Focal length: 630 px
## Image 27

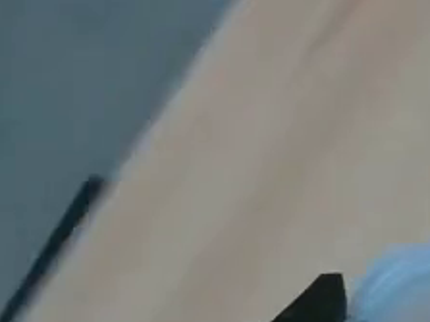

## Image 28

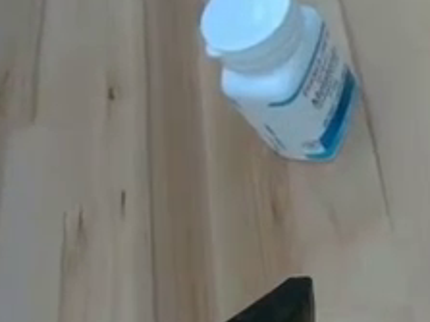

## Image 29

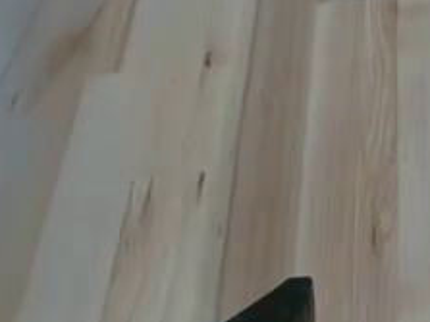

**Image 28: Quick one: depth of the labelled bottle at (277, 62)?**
about 255 mm

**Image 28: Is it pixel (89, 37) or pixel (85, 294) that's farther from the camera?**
pixel (89, 37)

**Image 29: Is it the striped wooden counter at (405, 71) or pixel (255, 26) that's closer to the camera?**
the striped wooden counter at (405, 71)

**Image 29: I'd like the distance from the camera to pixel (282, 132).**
about 298 mm

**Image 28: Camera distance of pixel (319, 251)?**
about 281 mm

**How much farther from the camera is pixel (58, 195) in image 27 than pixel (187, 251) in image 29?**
957 mm

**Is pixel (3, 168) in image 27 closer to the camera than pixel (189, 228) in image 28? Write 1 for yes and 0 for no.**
0

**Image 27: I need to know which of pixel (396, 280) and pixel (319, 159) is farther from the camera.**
pixel (319, 159)

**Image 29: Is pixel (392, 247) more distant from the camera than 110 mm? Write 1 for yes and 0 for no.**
1

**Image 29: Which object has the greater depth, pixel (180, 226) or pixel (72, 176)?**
pixel (72, 176)

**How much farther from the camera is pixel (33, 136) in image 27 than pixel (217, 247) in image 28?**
1015 mm

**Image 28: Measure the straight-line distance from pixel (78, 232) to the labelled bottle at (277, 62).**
about 159 mm

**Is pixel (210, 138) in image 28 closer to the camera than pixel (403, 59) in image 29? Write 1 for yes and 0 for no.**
0

